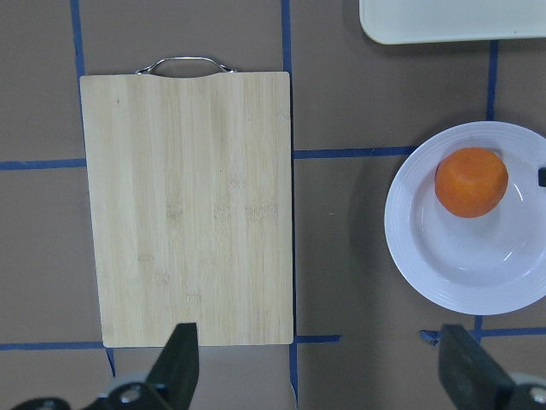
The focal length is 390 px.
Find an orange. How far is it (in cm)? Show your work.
Location: (471, 183)
Opposite edges: (445, 207), (496, 156)
Size in pixels = sqrt((496 - 445)^2 + (207 - 156)^2) = 72 px
Real size ≈ 7.8 cm
Distance = focal length * real size / size in pixels = 390 * 7.8 / 72 = 42.2 cm
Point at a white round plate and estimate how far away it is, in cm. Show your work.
Location: (480, 265)
Opposite edges: (465, 124), (465, 313)
Size in pixels = 313 - 124 = 189 px
Real size ≈ 22.9 cm
Distance = focal length * real size / size in pixels = 390 * 22.9 / 189 = 47.3 cm
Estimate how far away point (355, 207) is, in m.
0.490
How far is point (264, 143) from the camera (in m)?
0.462
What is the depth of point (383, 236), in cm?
49.7
